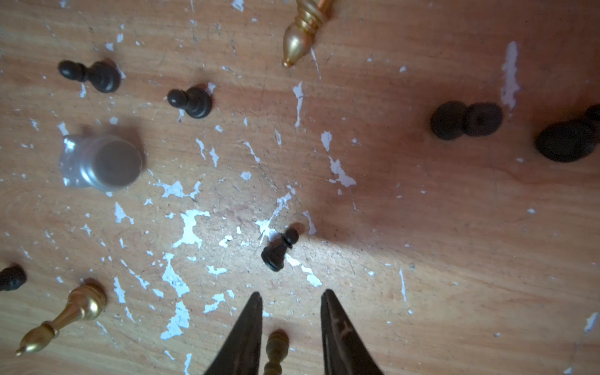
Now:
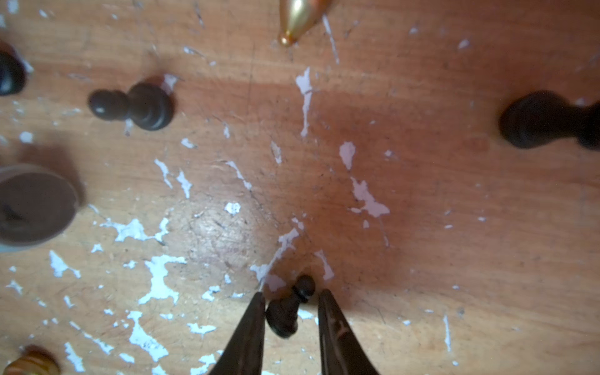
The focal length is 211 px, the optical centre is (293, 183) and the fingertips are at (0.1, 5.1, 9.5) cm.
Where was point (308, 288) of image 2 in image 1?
[293, 237]
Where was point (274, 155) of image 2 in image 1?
[276, 139]
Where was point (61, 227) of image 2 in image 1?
[131, 180]
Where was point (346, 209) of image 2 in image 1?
[325, 180]
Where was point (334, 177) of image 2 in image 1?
[317, 156]
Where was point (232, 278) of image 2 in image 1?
[242, 229]
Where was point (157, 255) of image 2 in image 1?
[190, 209]
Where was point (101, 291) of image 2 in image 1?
[146, 236]
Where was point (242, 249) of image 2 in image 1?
[250, 208]
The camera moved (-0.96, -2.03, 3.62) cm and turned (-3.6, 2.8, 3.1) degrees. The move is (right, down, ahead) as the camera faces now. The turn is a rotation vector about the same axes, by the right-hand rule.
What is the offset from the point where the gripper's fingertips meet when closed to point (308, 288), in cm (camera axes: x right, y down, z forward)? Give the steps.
Same point in image 1: (293, 237)
Lens distortion: small
Without the rotation = (293, 237) rotated by (3.6, -2.8, -3.1) degrees = (285, 223)
Shift in y = 223 - 288 = -65 px
Pixels from centre = 223 - 183 = 40 px
Depth = (focal length * move down - pixels from centre * move ahead) / shift = (211 * (-2.03) - 40 * 3.62) / (-65) = (-428.33 - 144.8) / (-65) = -573.13 / (-65) = 8.8 cm
Right of the camera: about 0.7 cm
Down from the camera: about 4.1 cm
From the fingertips = (right, down, depth) - fingertips = (0.7, 4.1, 8.8) - (0.1, 5.1, 9.5) = (0.6, -1.0, -0.7) cm
Between the fingers? maybe
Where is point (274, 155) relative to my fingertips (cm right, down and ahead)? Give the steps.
Same point in image 1: (276, 139)
Lens distortion: small, but non-square pixels can throw off triangulation
Depth: about 8.3 cm
Right of the camera = (x - centre x) * depth / focal length = (274 - 293) * 8.3 / 211 = -0.7 cm
Down from the camera = (y - centre y) * depth / focal length = (155 - 183) * 8.3 / 211 = -1.1 cm
From the fingertips = (right, down, depth) - fingertips = (-0.7, -1.1, 8.3) - (0.1, 5.1, 9.5) = (-0.8, -6.2, -1.2) cm
Between the fingers? no
